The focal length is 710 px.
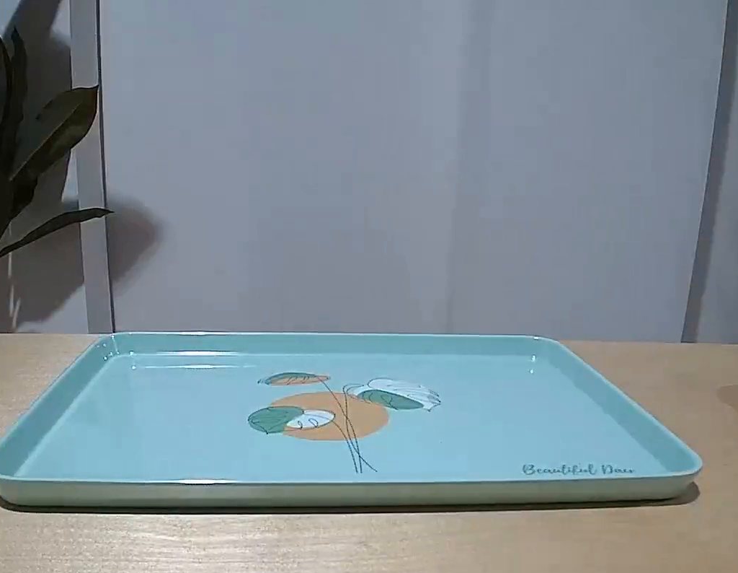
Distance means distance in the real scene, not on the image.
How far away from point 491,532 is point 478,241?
1248 mm

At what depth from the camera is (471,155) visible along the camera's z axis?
154.3 cm

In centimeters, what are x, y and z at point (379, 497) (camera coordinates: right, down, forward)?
(0.5, 9.2, 30.4)

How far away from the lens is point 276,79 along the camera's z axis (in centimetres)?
156.3

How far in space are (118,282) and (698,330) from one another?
1449 mm

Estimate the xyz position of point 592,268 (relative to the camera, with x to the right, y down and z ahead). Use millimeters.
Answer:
(486, -47, 1530)

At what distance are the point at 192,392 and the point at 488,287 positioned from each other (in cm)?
115.3

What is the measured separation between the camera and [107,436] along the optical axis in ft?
1.200

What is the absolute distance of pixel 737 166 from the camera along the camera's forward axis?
67.45 inches

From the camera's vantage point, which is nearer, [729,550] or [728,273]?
[729,550]

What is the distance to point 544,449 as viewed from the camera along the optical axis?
362 mm

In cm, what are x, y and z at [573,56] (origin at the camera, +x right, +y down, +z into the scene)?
(41.0, -47.0, 144.6)

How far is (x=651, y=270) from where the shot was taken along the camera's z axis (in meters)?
1.540

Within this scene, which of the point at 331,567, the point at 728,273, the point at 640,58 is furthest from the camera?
the point at 728,273

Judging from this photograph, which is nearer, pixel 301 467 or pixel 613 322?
pixel 301 467

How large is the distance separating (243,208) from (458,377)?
1.208 meters

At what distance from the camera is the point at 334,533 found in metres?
0.280

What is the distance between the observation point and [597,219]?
151.0 cm

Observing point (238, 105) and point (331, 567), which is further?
point (238, 105)

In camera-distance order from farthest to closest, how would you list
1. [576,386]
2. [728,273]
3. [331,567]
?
[728,273]
[576,386]
[331,567]

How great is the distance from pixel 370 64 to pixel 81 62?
0.597m

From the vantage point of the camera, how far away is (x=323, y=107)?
158.2 centimetres

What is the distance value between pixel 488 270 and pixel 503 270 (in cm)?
3.2
